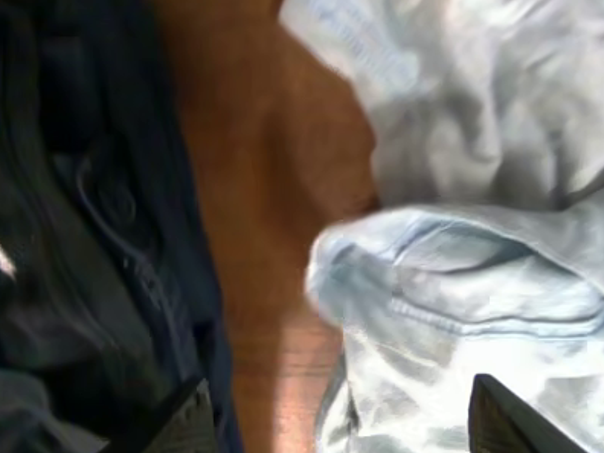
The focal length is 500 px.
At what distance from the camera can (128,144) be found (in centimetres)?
17.9

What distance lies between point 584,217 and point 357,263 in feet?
0.253

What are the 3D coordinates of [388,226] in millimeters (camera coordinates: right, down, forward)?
(27, 0, 154)

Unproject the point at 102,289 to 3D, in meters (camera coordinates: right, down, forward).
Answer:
(-0.065, 0.021, 0.170)

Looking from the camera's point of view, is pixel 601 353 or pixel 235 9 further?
pixel 235 9

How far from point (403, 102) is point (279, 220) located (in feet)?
0.231

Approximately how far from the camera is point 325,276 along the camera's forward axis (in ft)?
0.585

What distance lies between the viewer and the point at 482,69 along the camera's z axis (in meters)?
0.171

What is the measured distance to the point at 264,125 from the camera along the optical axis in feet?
0.682

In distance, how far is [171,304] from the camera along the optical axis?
17.9 centimetres

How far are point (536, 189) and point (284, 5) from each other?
0.118 meters

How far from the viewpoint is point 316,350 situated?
0.217 metres

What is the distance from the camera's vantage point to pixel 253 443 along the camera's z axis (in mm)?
238

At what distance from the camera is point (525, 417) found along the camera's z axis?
0.233 feet

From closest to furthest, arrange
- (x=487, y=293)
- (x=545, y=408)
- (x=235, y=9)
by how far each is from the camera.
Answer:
1. (x=487, y=293)
2. (x=545, y=408)
3. (x=235, y=9)

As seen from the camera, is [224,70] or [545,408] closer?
[545,408]

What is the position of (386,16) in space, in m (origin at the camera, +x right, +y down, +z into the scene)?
(0.032, -0.078, 0.181)

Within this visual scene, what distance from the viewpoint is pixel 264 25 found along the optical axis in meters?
0.201

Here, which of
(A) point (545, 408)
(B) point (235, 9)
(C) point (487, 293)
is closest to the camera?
(C) point (487, 293)

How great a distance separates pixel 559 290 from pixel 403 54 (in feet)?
0.328

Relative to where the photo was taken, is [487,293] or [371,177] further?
[371,177]

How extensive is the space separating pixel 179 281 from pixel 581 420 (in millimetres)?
155

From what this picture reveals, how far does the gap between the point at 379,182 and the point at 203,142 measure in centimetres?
8.0
